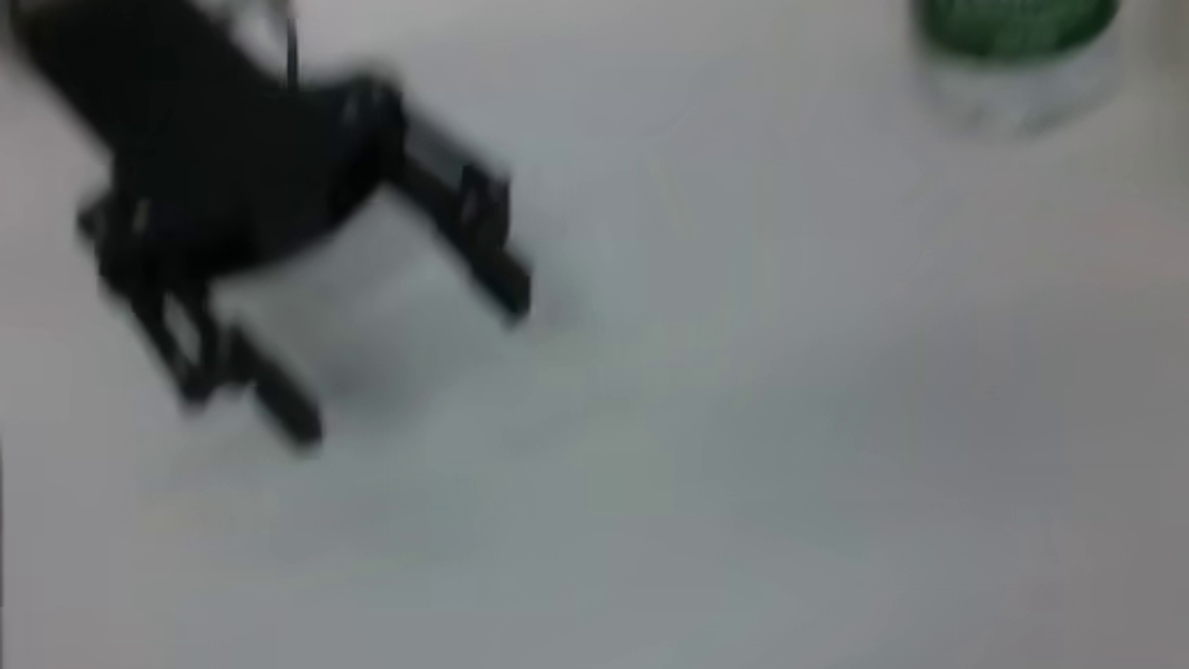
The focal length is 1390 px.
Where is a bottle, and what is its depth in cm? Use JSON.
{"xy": [1015, 19], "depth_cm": 38.0}
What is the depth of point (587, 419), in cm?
40.3
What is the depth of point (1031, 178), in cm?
41.9
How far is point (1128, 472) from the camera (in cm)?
35.3
